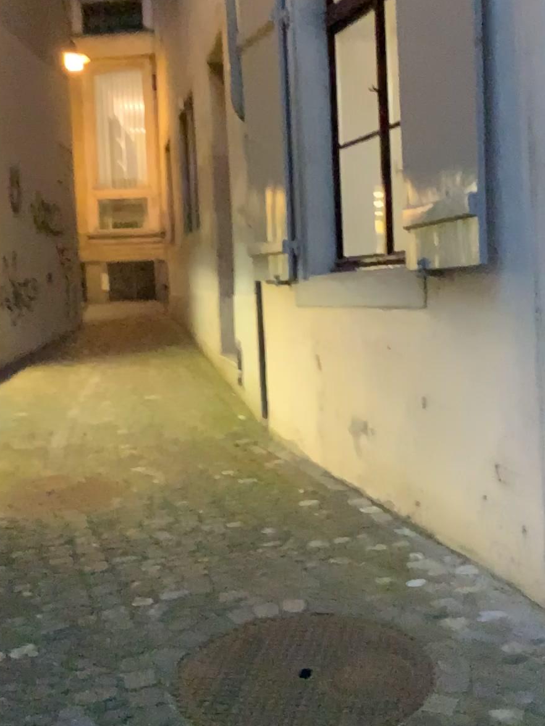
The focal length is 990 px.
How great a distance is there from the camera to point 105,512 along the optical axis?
4334 mm

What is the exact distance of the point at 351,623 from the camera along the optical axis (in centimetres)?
311

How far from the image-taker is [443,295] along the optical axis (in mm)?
3522

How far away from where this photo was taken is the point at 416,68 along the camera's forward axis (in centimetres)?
354

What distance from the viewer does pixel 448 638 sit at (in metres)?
2.97

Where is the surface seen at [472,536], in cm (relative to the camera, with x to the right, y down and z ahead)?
(72, 62, 353)

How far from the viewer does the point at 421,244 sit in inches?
138

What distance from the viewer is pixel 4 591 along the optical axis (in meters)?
3.52

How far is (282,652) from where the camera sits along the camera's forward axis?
2.97 meters

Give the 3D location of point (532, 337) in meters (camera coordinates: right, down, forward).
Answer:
(0.79, -0.08, 2.97)

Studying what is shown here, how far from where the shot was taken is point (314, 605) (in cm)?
327

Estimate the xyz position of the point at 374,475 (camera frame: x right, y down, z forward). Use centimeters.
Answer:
(45, 50, 437)
